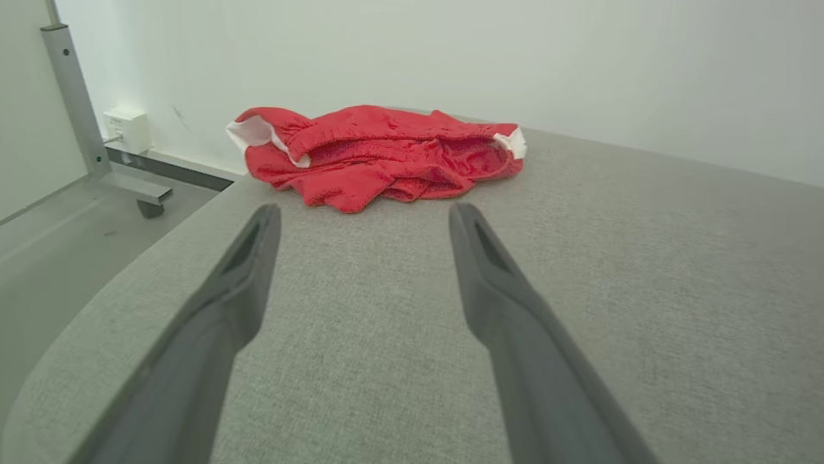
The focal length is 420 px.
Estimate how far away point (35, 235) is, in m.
0.886
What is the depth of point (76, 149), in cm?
85.3
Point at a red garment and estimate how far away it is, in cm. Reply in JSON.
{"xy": [349, 155], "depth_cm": 35.6}
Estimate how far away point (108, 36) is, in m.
0.871
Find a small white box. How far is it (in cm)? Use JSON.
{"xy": [126, 123], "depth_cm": 93.0}
